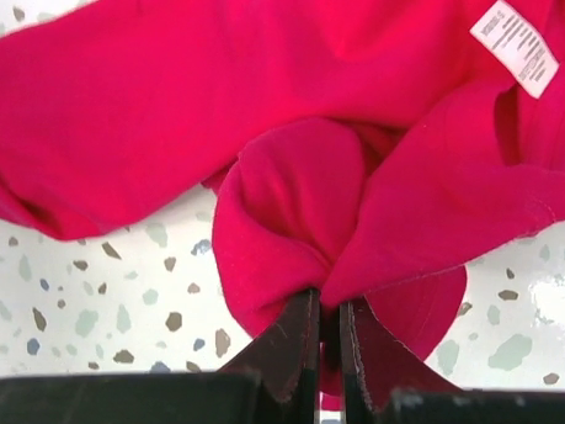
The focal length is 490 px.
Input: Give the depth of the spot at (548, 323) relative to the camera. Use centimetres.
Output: 25.2 cm
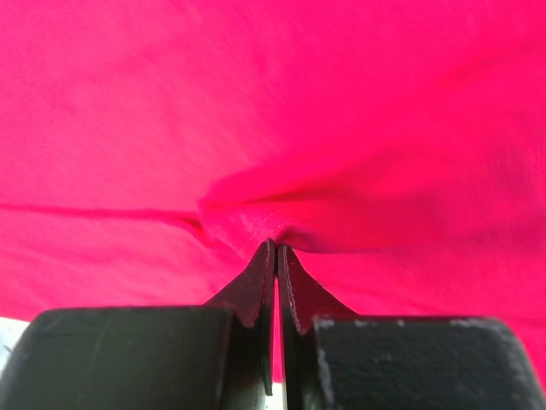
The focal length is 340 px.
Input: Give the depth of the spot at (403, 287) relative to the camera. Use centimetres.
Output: 17.3 cm
